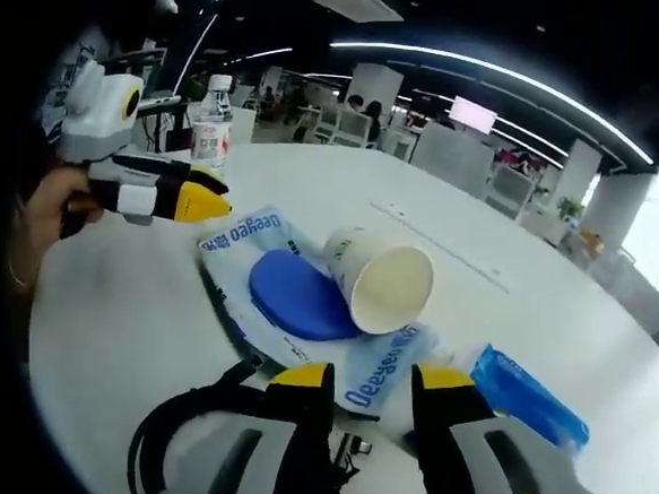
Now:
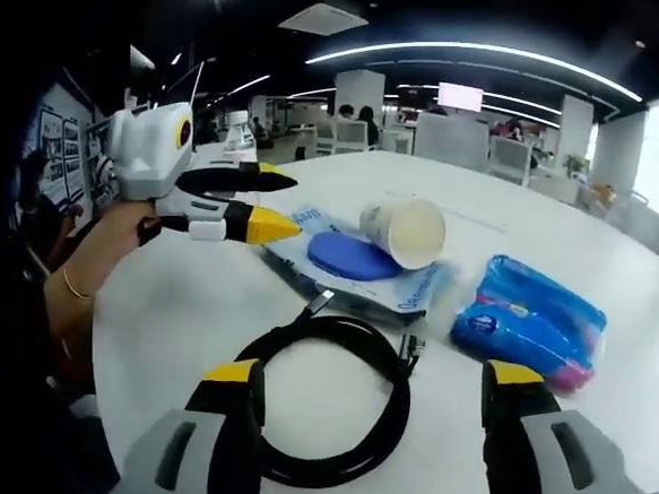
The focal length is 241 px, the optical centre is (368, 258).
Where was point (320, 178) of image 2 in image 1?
[303, 168]
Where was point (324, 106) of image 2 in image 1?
[336, 92]
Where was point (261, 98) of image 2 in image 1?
[277, 70]
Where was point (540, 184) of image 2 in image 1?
[532, 221]
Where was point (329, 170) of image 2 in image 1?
[316, 161]
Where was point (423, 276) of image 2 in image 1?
[388, 346]
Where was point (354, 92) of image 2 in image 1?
[369, 85]
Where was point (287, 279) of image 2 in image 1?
[219, 309]
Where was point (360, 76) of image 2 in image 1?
[379, 71]
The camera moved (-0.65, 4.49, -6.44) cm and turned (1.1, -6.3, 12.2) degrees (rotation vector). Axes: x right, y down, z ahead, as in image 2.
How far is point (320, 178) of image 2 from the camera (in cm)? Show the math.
In image 1: (303, 168)
Lens distortion: too large to triangulate
Depth by eye: about 58.6 cm
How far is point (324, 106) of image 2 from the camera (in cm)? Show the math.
In image 1: (336, 92)
Lens distortion: too large to triangulate
Depth by eye: about 465.9 cm
